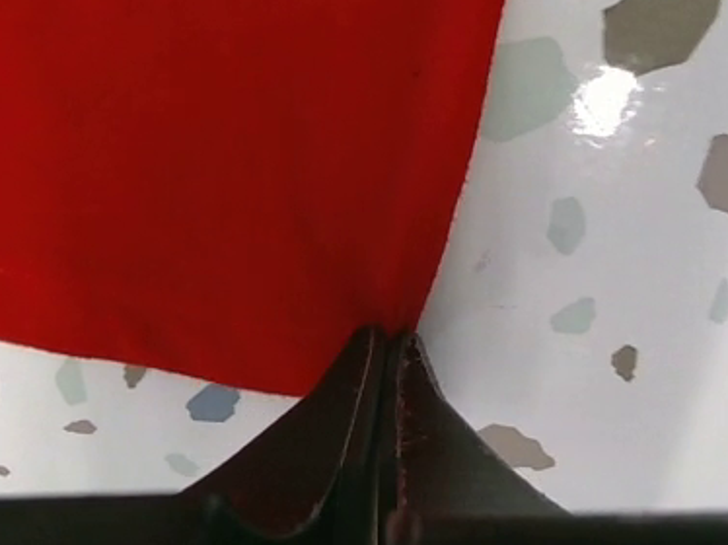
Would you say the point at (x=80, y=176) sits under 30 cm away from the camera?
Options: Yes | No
Yes
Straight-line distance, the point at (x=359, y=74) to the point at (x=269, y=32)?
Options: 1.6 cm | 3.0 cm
1.6 cm
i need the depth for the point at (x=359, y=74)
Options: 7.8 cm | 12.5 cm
12.5 cm
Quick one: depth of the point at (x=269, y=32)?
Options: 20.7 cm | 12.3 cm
12.3 cm
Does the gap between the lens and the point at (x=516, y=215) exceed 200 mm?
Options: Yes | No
No
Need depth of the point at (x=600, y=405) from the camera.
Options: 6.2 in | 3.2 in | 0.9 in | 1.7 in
6.2 in
